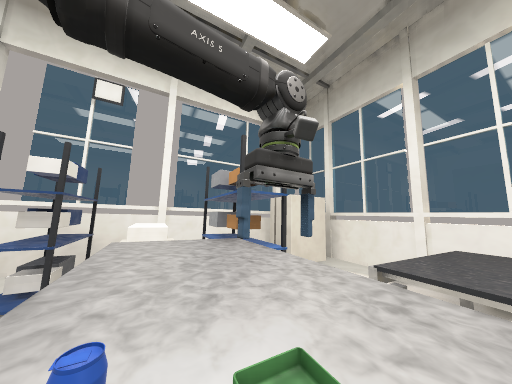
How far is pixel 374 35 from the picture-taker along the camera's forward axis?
14.259 ft

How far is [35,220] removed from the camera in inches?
80.86

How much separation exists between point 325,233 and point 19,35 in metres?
7.772

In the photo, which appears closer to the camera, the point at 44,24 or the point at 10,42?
the point at 10,42

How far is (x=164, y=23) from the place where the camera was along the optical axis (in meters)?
0.192

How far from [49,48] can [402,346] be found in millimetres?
6384

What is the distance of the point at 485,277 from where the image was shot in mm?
1439

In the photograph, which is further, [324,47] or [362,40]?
[324,47]

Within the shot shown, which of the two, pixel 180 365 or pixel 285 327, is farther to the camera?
pixel 285 327

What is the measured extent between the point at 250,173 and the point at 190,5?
17.752 ft

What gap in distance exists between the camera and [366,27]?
4029 mm

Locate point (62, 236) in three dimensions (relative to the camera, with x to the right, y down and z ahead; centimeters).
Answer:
(-280.0, 64.4, 266.1)

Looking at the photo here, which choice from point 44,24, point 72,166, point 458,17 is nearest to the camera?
point 72,166

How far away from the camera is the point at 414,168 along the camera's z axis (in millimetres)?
3769

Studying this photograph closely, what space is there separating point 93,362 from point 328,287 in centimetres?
58.7

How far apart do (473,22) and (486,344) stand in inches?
218.22

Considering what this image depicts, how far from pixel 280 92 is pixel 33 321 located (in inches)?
24.97

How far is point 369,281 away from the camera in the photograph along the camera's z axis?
25.65 inches

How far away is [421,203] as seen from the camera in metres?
3.621

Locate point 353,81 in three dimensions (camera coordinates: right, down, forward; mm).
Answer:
(2778, -3148, 5239)

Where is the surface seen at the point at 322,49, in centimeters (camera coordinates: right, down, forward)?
(171.6, -367.8, 474.6)

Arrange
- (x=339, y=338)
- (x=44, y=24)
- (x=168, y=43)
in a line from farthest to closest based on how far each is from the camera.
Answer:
(x=44, y=24) → (x=339, y=338) → (x=168, y=43)

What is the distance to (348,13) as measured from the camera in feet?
12.778
